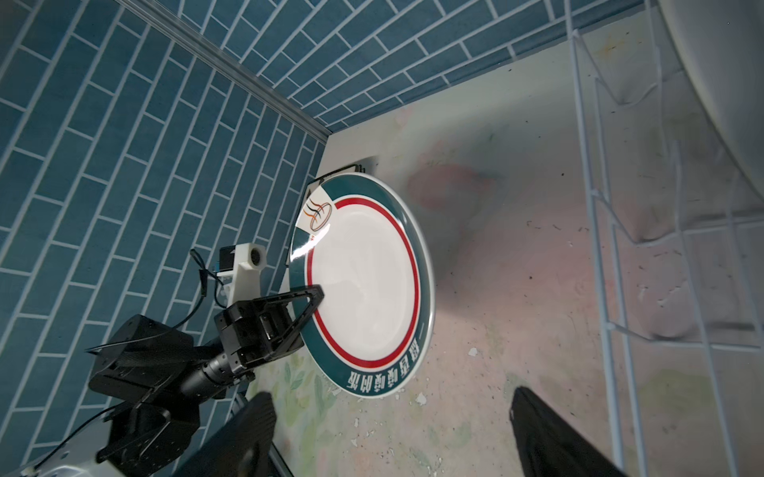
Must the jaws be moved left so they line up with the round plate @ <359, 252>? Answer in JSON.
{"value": true}
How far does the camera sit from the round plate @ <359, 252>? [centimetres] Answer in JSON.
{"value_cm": 27.9}
